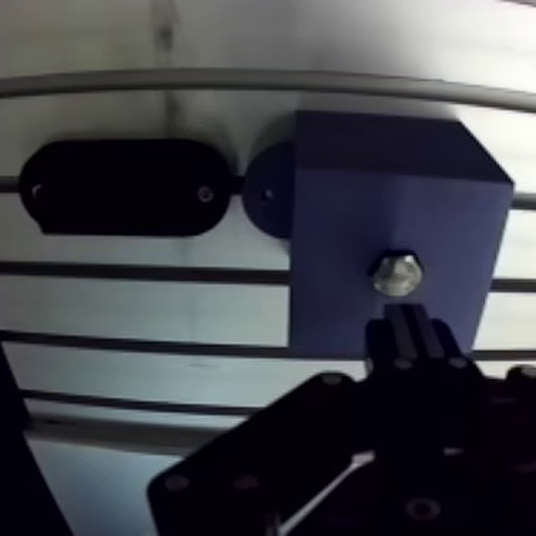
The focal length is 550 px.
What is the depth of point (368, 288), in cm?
19.5
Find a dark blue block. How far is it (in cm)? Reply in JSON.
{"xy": [402, 187], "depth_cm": 17.4}
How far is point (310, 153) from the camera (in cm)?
18.4
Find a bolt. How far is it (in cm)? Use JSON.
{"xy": [395, 274], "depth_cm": 18.6}
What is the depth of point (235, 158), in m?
0.24
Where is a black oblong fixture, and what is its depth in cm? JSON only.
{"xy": [103, 187], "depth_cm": 23.3}
